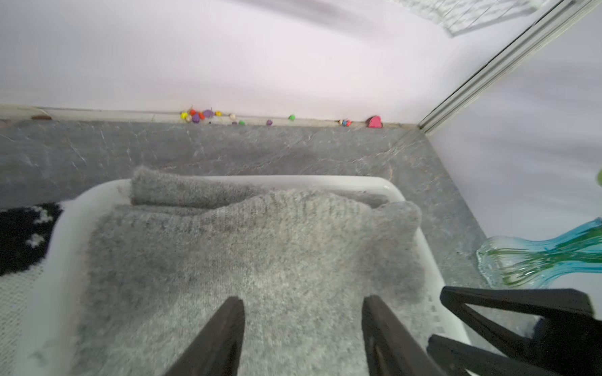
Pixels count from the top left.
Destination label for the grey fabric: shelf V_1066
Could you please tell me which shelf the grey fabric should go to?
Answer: Shelf V_1066
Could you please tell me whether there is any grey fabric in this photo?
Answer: Yes, there is.
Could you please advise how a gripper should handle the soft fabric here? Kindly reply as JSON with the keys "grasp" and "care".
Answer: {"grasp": "pinch a raised fold of the fabric gently", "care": "lift slowly so that it doesn't snag or drag on the container"}
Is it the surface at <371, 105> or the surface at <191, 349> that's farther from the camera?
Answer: The surface at <371, 105>
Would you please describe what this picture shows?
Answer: A fuzzy grey fabric lies in a white container on a grey surface, with dark gripper fingers in front, small colourful items along the back edge and a clear bluish object holding green strands at the right.
